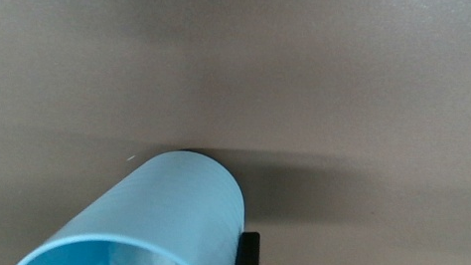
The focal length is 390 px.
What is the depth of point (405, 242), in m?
0.201
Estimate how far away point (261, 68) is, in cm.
17.6
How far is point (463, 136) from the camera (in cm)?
17.6
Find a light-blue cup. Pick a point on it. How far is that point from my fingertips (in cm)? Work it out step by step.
Where the fingertips would meet: pixel (238, 251), depth ≈ 16.4 cm
Light-blue cup: pixel (169, 221), depth ≈ 12.8 cm
Ahead = object depth - fingertip depth = 12.8 - 16.4 = -3.6 cm
Right of the fingertips ≈ -2.1 cm
Down from the fingertips ≈ -2.3 cm
Total distance = √(ahead² + right² + down²) = √((-3.6)² + (-2.1)² + (-2.3)²) = 4.8 cm
